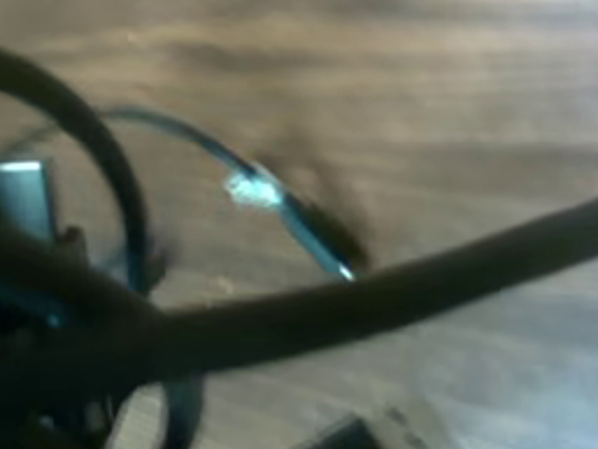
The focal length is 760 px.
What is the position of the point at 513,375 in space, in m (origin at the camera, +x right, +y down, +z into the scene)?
(0.051, 0.037, 0.200)

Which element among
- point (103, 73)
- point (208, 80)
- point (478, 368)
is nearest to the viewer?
point (478, 368)

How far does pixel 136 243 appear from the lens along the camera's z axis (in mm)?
261

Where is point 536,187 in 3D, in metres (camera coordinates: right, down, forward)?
(0.052, -0.008, 0.190)

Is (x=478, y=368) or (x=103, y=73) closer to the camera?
(x=478, y=368)

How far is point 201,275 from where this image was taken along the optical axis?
0.815 ft

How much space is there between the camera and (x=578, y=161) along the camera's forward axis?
18.4cm

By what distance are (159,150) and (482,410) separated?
12.5 cm

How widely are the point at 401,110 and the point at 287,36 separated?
40 mm

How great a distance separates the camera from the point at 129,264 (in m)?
0.265

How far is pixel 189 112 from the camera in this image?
24.0 centimetres

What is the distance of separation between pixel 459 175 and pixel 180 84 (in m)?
0.092

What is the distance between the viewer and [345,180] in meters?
0.215

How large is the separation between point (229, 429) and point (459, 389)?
8.2cm

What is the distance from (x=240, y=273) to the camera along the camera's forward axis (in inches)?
9.42

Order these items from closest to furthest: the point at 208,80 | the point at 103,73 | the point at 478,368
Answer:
the point at 478,368 < the point at 208,80 < the point at 103,73

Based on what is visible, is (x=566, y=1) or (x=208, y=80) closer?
(x=566, y=1)

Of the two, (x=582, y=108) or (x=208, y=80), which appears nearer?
(x=582, y=108)

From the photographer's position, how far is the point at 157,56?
0.243 m

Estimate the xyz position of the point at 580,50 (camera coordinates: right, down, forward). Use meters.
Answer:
(0.058, -0.037, 0.181)

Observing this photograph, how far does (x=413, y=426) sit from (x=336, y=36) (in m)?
0.108

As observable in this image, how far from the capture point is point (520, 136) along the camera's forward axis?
0.623ft

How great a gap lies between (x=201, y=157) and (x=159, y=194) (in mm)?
23
